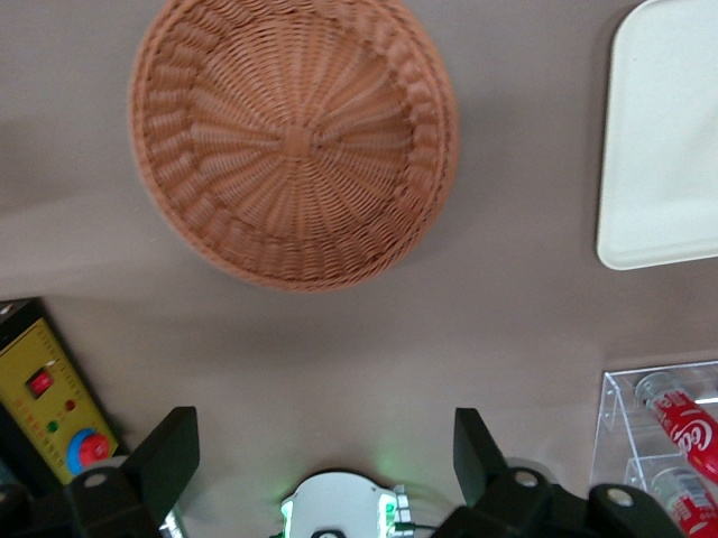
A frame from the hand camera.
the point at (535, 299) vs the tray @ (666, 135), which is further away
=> The point at (535, 299) is further away.
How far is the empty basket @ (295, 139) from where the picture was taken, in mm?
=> That's 425 millimeters.
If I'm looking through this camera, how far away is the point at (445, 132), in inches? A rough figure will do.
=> Somewhere near 15 inches.
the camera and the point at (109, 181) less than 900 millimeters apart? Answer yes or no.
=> Yes.
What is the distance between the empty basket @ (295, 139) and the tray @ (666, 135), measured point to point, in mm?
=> 366 millimeters or so.
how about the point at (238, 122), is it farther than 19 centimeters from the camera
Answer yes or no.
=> Yes.
